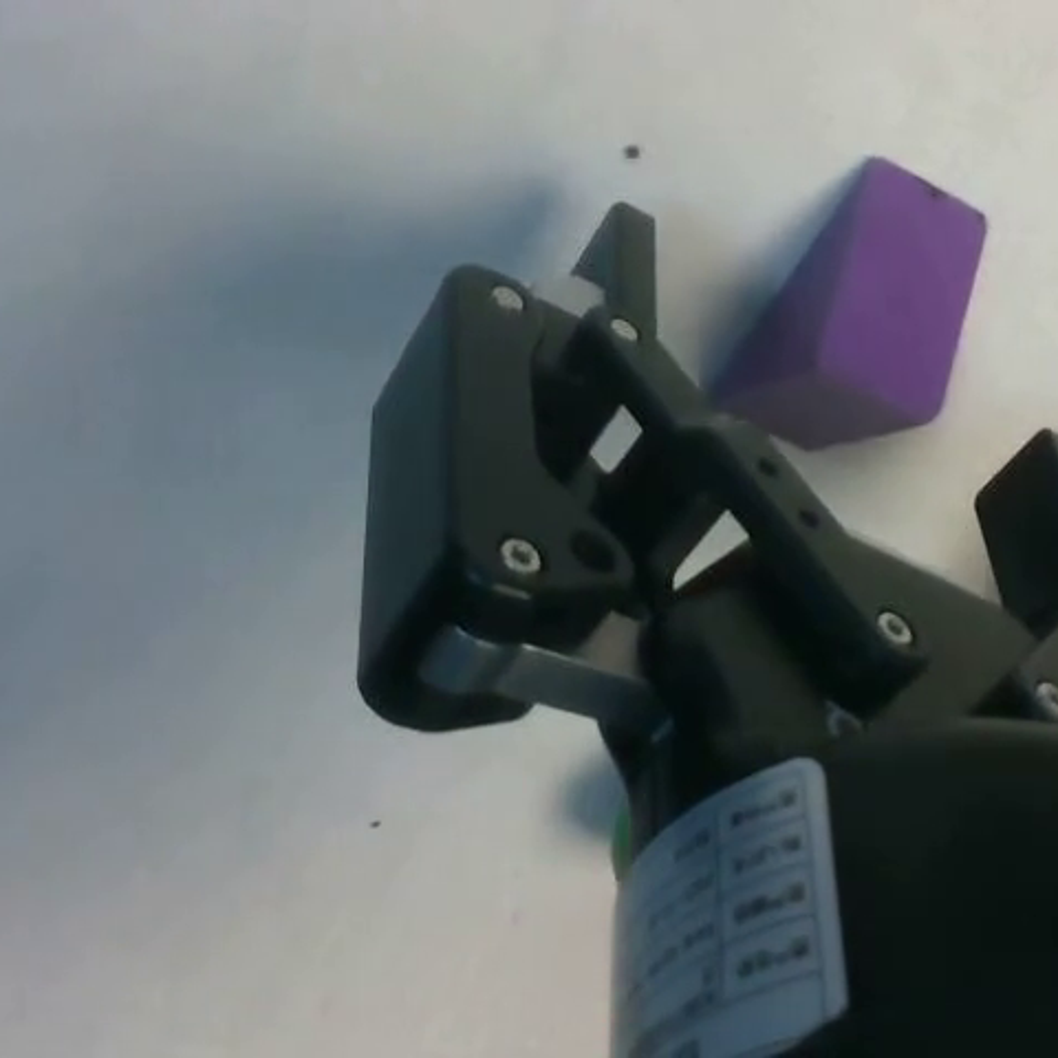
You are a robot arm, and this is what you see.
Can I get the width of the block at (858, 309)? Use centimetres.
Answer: 3.4 cm.
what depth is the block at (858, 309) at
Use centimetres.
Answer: 23.0 cm.
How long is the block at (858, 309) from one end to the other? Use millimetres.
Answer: 55 mm.
